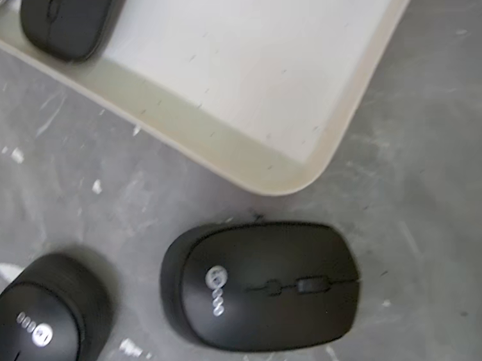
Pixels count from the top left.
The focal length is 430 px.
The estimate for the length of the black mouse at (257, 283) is 9.8 centimeters.
